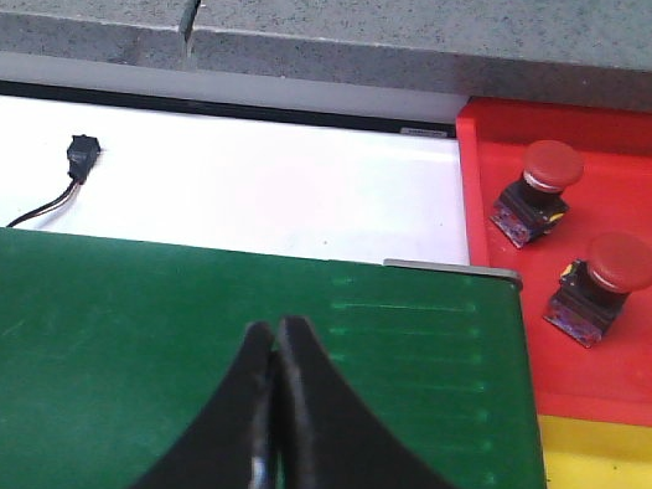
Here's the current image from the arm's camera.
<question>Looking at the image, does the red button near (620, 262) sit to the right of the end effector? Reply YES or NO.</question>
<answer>YES.</answer>
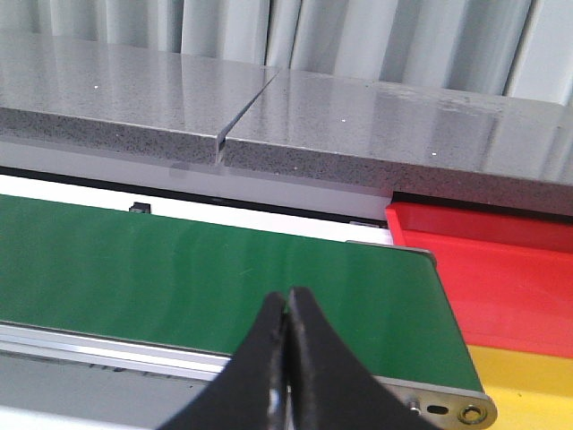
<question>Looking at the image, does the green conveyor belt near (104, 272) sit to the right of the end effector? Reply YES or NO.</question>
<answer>NO.</answer>
